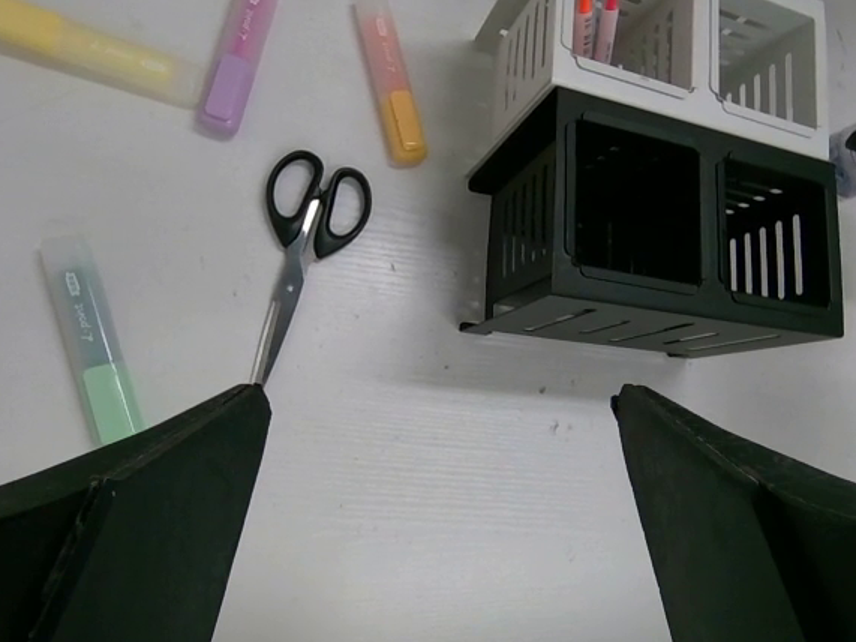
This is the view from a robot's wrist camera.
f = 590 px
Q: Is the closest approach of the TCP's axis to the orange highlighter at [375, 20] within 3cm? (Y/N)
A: N
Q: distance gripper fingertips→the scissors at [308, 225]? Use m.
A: The fingertips are 0.243m from the scissors at [308, 225].
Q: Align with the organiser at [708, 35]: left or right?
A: Right!
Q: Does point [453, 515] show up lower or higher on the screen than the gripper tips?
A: Point [453, 515] is lower in the image.
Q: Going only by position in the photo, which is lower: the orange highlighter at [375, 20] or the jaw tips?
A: The jaw tips are lower in the photo.
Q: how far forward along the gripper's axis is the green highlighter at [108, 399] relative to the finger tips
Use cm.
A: 8.2cm from the fingertips.
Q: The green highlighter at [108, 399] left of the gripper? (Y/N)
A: Y
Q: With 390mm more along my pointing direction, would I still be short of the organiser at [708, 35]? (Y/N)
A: N
